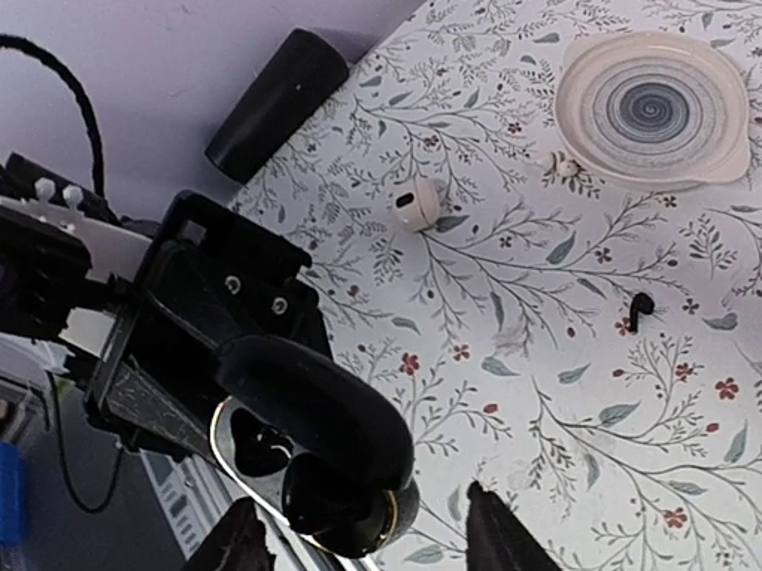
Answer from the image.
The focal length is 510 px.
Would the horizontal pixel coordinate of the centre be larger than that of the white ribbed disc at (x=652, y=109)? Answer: no
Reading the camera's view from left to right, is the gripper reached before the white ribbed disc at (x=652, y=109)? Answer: yes
